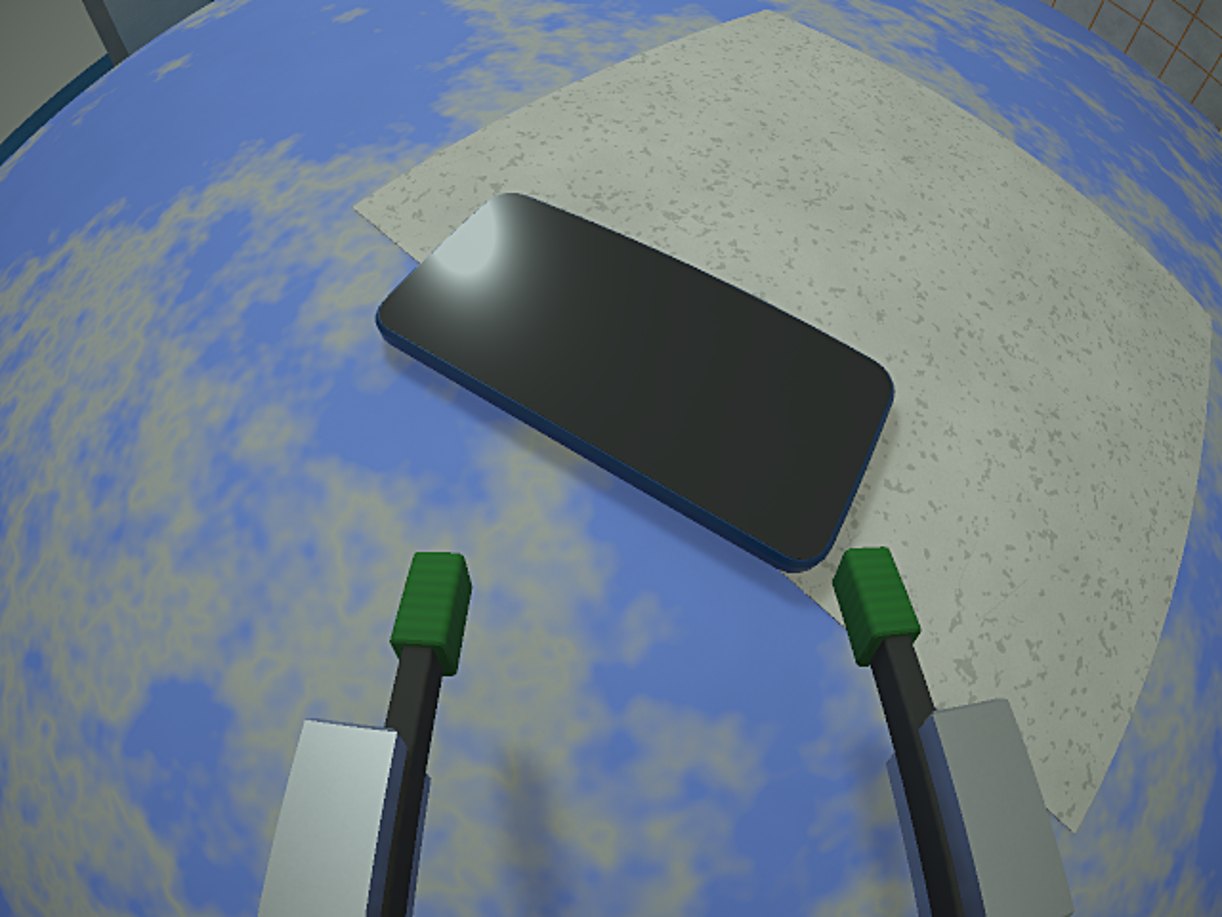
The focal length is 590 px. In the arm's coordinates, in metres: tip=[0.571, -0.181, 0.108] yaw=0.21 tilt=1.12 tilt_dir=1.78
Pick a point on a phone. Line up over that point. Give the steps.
Phone: at (650, 373)
Spot straight below the gripper: (645, 604)
Error right in the image ≈ 0.002 m
Error up in the image ≈ 0.064 m
Image right, in the arm's axes = (cos(yaw), sin(yaw)) = (cos(0.21), sin(0.21)) = (0.978, 0.208)
Image up, in the arm's axes = (-sin(yaw), cos(yaw)) = (-0.208, 0.978)
Move = error right × image right + error up × image up = 0.002 × (0.978, 0.208) + 0.064 × (-0.208, 0.978) = (-0.011, 0.063) m
Target = tip + move = (0.571, -0.181) + (-0.011, 0.063) = (0.560, -0.118) m
Length of the move = √((-0.011)² + 0.063²) = 0.064 m
Already lined up (within 0.02 m)? 0.064 ≥ 0.02, so no
